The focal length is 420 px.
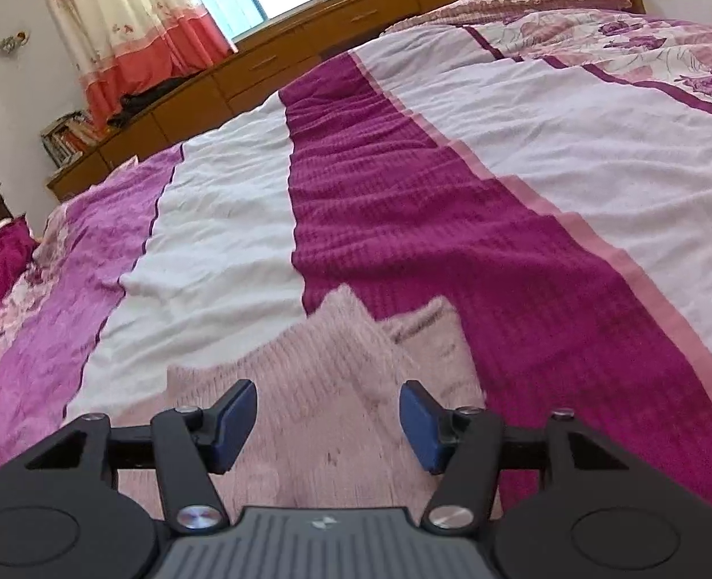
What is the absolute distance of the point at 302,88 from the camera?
83.7 centimetres

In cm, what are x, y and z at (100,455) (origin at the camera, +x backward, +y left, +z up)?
(-6.8, 4.9, -3.3)

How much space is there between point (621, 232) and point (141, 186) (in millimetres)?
988

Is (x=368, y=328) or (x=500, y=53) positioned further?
(x=500, y=53)

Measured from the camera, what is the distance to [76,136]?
209.6cm

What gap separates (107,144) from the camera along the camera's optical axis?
1983 mm

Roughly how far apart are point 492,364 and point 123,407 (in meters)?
0.28

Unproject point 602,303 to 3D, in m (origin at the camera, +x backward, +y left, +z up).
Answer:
(-0.181, -0.119, -0.007)

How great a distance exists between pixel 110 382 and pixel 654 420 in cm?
42.0

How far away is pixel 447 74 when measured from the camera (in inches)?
24.76

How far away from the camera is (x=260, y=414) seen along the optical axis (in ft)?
0.72

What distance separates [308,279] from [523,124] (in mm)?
253

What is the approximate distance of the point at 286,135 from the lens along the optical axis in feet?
2.46

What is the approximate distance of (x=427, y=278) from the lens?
10.34 inches

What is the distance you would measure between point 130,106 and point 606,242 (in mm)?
2412

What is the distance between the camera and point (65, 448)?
70 mm

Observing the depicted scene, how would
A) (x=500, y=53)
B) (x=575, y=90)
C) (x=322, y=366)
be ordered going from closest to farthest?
1. (x=322, y=366)
2. (x=575, y=90)
3. (x=500, y=53)

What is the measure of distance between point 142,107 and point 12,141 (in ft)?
2.82

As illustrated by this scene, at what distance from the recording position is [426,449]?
9.6 cm

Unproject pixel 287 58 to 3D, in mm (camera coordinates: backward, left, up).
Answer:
(-1959, 336, 1195)

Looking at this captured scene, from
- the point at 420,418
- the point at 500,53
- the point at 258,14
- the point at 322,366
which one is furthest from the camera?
the point at 258,14

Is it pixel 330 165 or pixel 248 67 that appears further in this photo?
pixel 248 67

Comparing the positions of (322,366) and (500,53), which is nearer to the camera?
(322,366)
